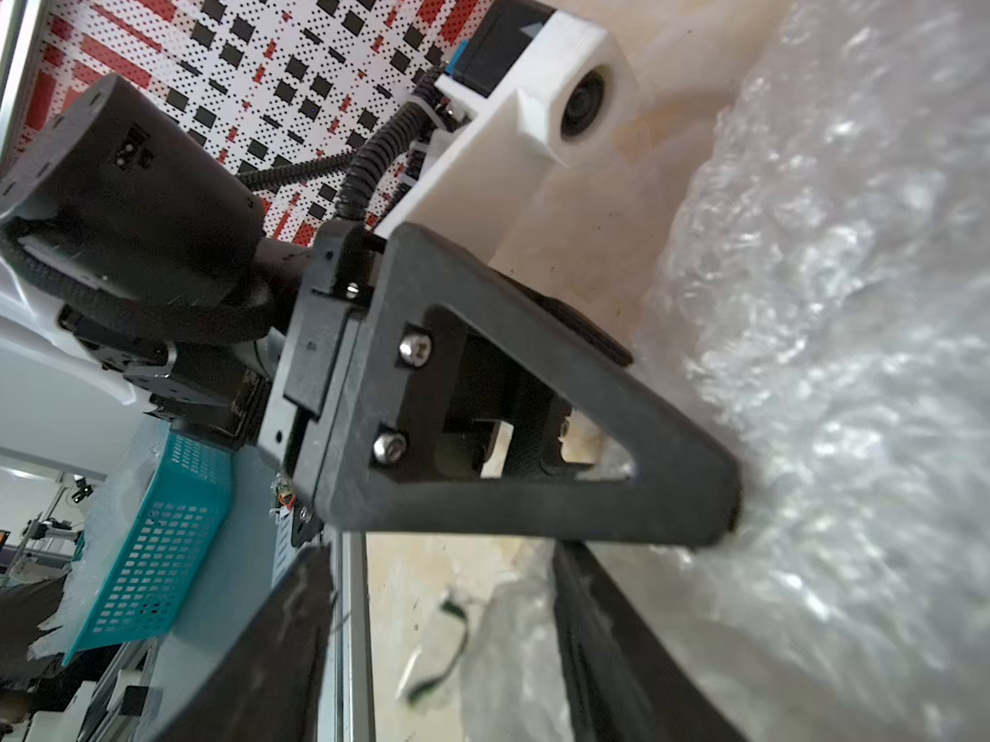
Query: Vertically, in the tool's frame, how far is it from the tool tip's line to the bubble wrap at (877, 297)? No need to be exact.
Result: Up: 6 cm.
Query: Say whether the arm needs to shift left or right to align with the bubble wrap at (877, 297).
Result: Right.
